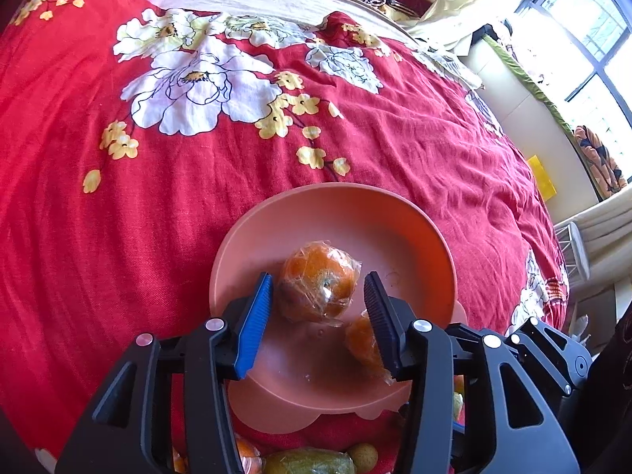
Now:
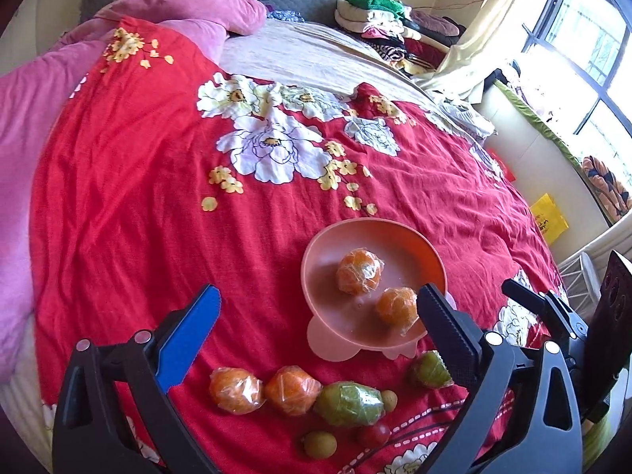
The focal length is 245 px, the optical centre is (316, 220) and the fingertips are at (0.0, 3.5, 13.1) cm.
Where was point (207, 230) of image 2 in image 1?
[84, 225]
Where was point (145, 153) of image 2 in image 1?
[38, 123]
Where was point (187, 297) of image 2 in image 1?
[71, 333]
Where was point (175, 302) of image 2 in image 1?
[62, 338]
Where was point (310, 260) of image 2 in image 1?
[229, 263]
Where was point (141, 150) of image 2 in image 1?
[32, 121]
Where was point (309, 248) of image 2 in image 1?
[226, 242]
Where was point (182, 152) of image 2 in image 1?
[81, 111]
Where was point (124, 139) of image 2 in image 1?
[13, 112]
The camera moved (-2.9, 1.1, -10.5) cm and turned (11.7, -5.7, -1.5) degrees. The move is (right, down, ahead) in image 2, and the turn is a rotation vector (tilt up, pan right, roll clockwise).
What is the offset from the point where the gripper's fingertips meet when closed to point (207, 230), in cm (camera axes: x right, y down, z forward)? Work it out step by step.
Same point in image 1: (84, 225)
Lens distortion: too large to triangulate
Estimated depth ≈ 21.3 cm
Right of the camera ≈ -10.3 cm
Down from the camera ≈ 0.9 cm
Offset = (right, down, depth) − fingertips = (-10.3, 0.9, 21.3) − (0.0, 3.5, 13.1) = (-10.3, -2.6, 8.2) cm
Is that point where the fingertips would close? no
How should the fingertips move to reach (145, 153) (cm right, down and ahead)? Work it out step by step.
Same point in image 1: (38, 123)
Lens distortion: too large to triangulate
Estimated depth ≈ 23.5 cm
Right of the camera ≈ -20.8 cm
Down from the camera ≈ -8.1 cm
Offset = (right, down, depth) − fingertips = (-20.8, -8.1, 23.5) − (0.0, 3.5, 13.1) = (-20.8, -11.6, 10.4) cm
Is that point where the fingertips would close? no
